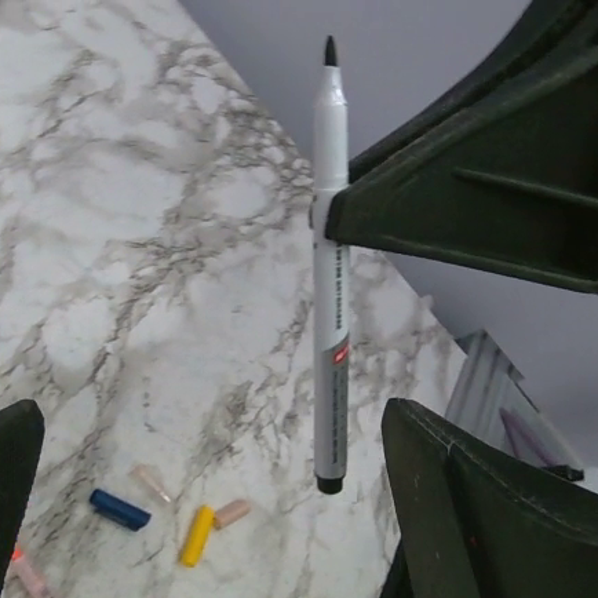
Question: If air were blown at the dark blue cap at x=127, y=516 from the photo's middle outward, which way would the dark blue cap at x=127, y=516 be pushed, left or right?
Answer: Left.

Question: If a sensor reports each object's distance from the lens in meters, which reading would be lower, the dark blue cap at x=127, y=516 or the grey-white pen at x=331, y=145?
Answer: The grey-white pen.

Question: To slide the dark blue cap at x=127, y=516 toward the grey-white pen at x=331, y=145, which way should I push it, left or right, from the camera's view?
Answer: Right.

